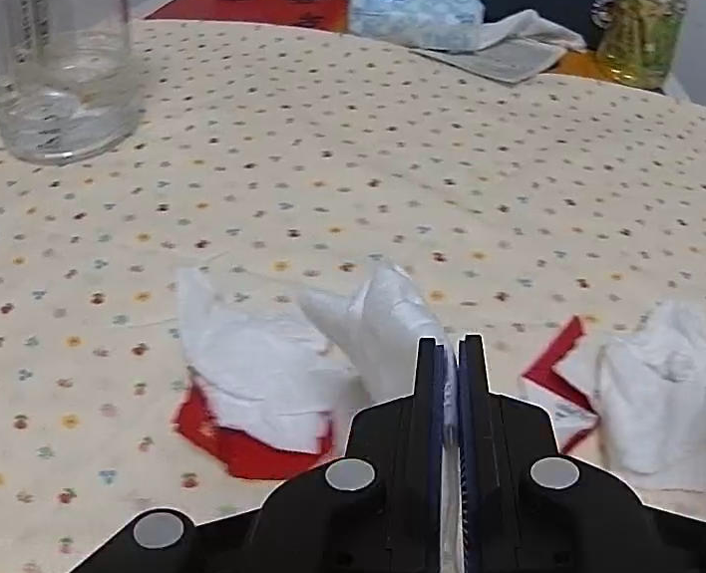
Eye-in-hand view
As the crow flies, the dotted tablecloth seen at (x=46, y=361) to the red wrapper seen at (x=264, y=456) is 126 mm.
From the viewpoint of this photo, the tissue box seen at (x=415, y=2) is 577 mm away.
From the camera's viewpoint, the closer of the red wrapper seen at (x=264, y=456) and the red-and-white wrapper seen at (x=548, y=382) is the red wrapper.
Along the camera's viewing axis, point (x=203, y=162) is 423 mm out.
Point (x=552, y=403) has a depth from the camera of 285 mm.
